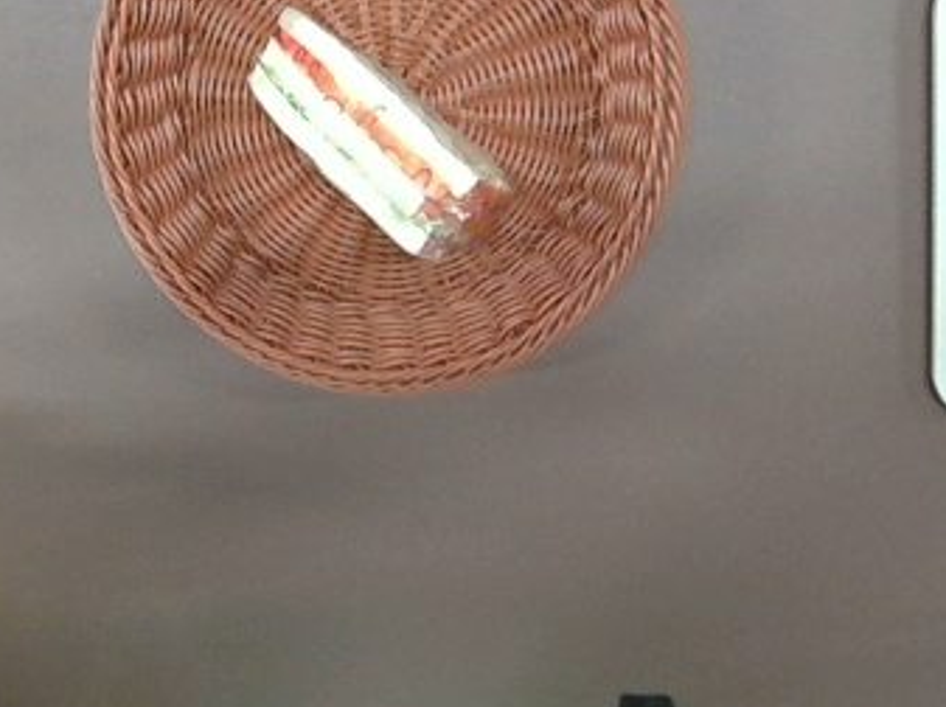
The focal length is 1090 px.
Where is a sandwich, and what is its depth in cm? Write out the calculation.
Pixel: (374, 133)
Edges: (331, 183), (406, 92)
Apparent size = √((406 − 331)² + (183 − 92)²) = 118 px
Real size ≈ 5.4 cm
Depth = focal length × real size ÷ apparent size = 1090 × 5.4 ÷ 118 = 49.9 cm
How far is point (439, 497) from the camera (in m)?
0.665
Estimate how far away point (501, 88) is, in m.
0.571
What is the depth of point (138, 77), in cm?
55.0
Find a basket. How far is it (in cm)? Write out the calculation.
Pixel: (181, 209)
Edges: (91, 88), (686, 88)
Apparent size = 686 − 91 = 595 px
Real size ≈ 29.2 cm
Depth = focal length × real size ÷ apparent size = 1090 × 29.2 ÷ 595 = 53.5 cm
